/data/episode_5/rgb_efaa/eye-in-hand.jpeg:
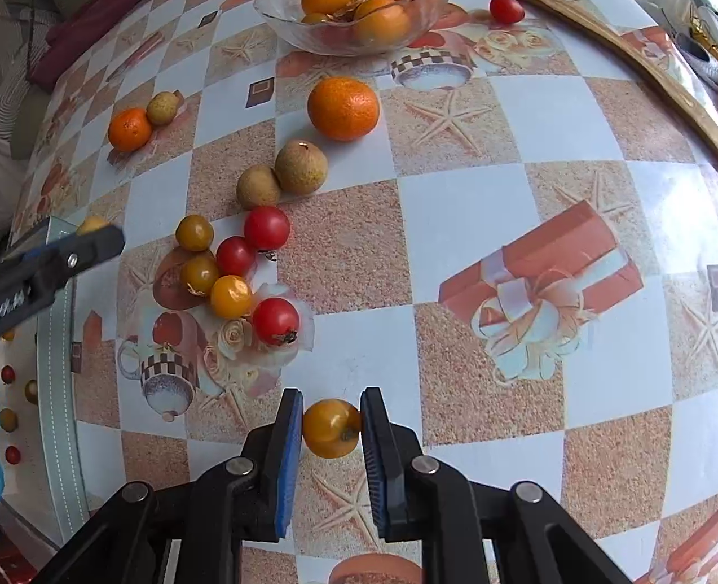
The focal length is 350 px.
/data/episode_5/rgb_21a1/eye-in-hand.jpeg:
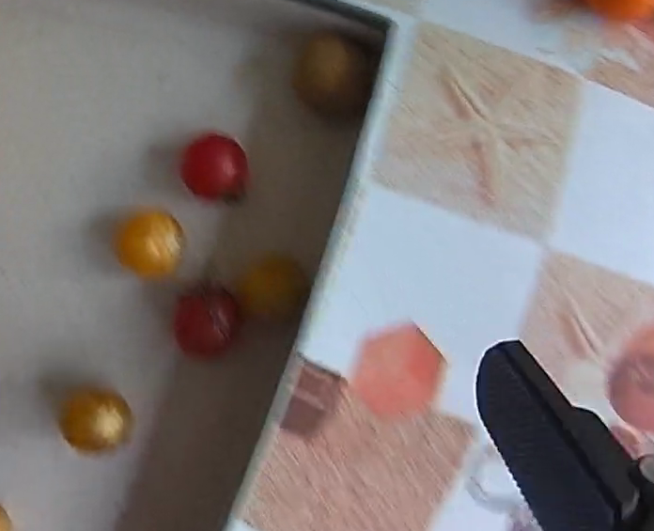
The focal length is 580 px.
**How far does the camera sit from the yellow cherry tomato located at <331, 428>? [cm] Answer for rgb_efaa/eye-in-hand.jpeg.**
11.0 cm

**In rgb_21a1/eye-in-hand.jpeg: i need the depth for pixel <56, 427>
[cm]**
18.7 cm

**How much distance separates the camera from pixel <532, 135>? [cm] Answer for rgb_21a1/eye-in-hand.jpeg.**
19.0 cm

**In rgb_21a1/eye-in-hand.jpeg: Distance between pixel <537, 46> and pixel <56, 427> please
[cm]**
22.1 cm

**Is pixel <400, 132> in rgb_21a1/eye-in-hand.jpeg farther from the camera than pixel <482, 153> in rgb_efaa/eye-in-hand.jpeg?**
yep

